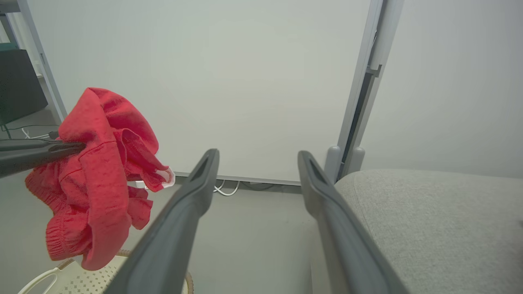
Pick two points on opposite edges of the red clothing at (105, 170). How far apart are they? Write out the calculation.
True size ≈ 16.5 cm
Opposite edges: (50, 256), (141, 115)
Size in the image = sqrt((141 - 50)^2 + (256 - 115)^2) = 168 px
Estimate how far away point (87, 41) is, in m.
0.570
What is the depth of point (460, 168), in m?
0.659
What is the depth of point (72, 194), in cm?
17.1
